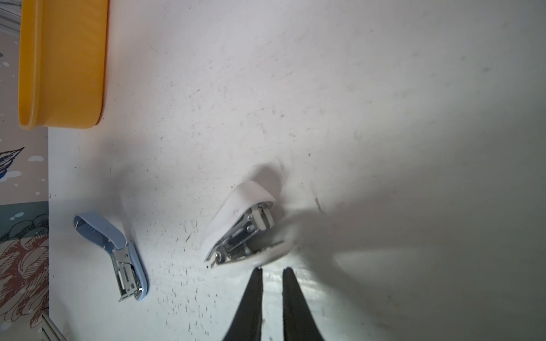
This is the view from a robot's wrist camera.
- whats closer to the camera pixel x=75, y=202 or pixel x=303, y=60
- pixel x=303, y=60
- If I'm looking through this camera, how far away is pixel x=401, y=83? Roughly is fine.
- approximately 8 cm
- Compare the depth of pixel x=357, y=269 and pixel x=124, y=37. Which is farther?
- pixel x=124, y=37
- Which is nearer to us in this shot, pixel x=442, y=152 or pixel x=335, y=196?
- pixel x=442, y=152
